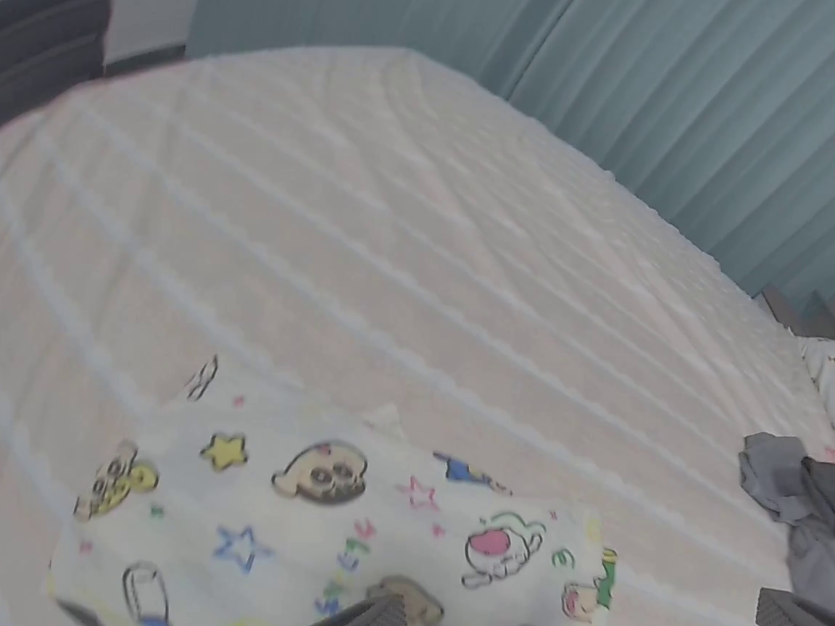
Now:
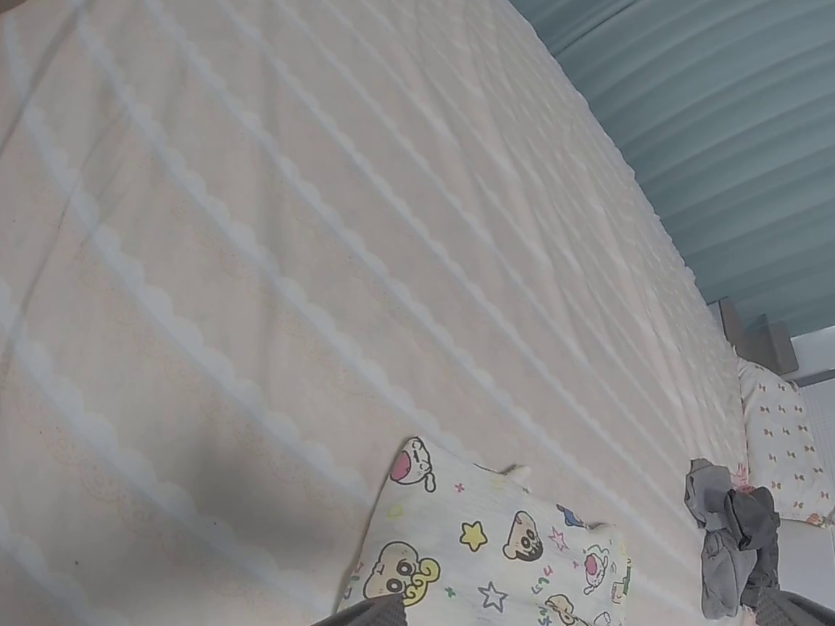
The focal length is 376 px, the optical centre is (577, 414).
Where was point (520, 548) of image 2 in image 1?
[307, 482]
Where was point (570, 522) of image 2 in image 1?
[458, 476]
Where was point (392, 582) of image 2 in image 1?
[98, 482]
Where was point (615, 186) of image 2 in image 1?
[585, 182]
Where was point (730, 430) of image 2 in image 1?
[803, 409]
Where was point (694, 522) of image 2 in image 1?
[761, 511]
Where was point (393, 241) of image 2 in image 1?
[260, 215]
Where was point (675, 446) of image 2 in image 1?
[712, 418]
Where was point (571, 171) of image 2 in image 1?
[517, 166]
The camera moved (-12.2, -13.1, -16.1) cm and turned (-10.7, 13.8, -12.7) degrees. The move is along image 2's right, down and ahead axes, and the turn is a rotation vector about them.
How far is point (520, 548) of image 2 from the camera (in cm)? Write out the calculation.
Same point in image 1: (307, 482)
Lens distortion: too large to triangulate
Depth ≈ 28.4 cm
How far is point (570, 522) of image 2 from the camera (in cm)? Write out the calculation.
Same point in image 1: (458, 476)
Lens distortion: small
With the camera's turn undone = (458, 476) rotated by (10.7, -13.8, 12.7) degrees = (345, 367)
Disparity in x = 345 - 570 = -225 px
Pixels from centre = 345 - 577 = -232 px
Depth = (focal length · move right - pixels from centre · move ahead) / disparity = (376 · (-12.2) - (-232) · (-16.1)) / (-225) = (-4587.2 - 3735.2) / (-225) = -8322.4 / (-225) = 37.0 cm
